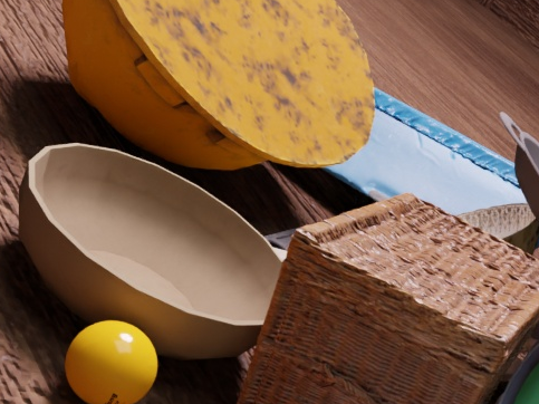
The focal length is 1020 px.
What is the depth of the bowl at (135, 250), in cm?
54.4
